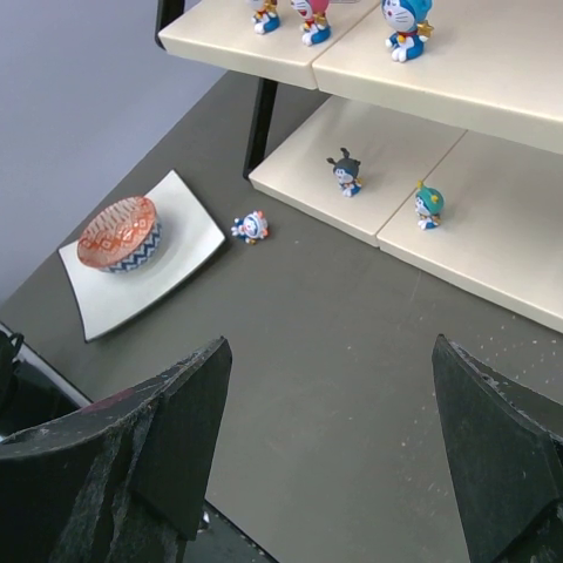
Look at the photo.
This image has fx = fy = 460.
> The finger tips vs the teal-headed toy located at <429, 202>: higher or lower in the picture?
Lower.
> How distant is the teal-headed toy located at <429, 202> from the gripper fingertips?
0.335 meters.
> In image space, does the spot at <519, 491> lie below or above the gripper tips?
Below.
